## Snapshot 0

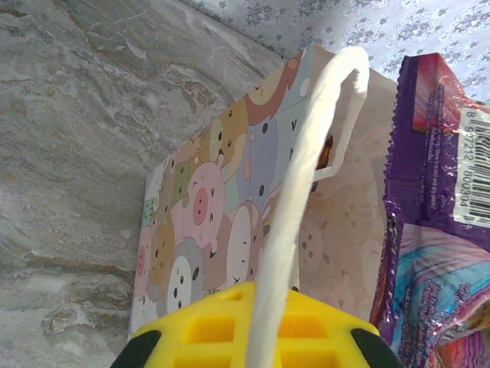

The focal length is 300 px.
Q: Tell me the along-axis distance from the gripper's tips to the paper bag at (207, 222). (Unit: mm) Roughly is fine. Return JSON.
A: {"answer_mm": 94}
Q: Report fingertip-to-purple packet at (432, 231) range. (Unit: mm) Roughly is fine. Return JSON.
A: {"answer_mm": 57}
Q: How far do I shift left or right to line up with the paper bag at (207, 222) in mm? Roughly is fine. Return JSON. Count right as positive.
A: {"right_mm": -29}
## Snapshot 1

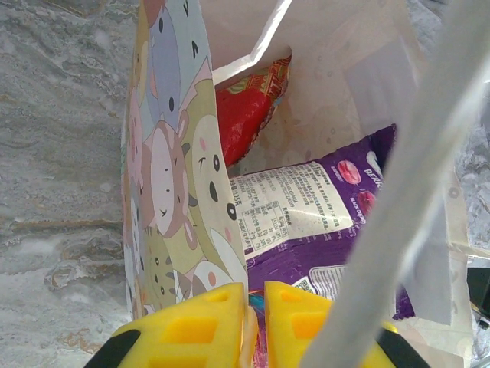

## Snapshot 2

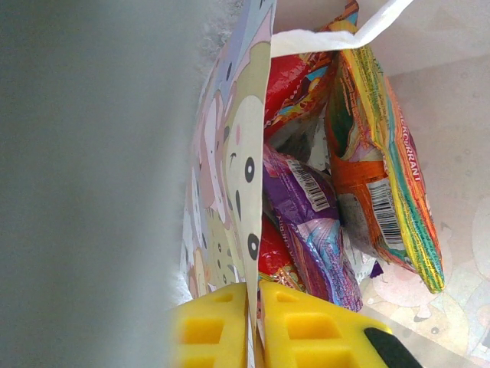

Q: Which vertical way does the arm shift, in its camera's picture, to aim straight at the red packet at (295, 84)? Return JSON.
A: {"answer": "up"}
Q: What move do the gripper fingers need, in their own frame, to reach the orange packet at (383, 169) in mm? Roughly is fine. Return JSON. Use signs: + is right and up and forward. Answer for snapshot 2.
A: {"right_mm": 63, "up_mm": 16, "forward_mm": 66}
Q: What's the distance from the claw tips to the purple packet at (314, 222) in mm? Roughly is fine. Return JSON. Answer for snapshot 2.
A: {"answer_mm": 85}
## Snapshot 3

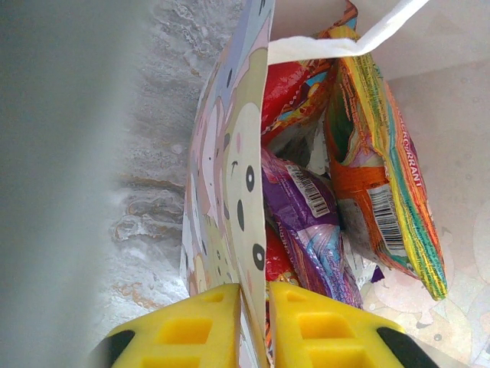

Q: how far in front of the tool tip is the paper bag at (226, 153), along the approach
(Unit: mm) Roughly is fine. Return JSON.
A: {"answer_mm": 26}
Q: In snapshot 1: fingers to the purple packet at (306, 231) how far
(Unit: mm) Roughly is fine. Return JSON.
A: {"answer_mm": 61}
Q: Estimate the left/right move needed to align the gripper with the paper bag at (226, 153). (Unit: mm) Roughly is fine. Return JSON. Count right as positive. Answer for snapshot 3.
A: {"right_mm": -9}
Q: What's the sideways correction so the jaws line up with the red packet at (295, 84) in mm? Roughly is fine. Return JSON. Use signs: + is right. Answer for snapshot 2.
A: {"right_mm": 21}
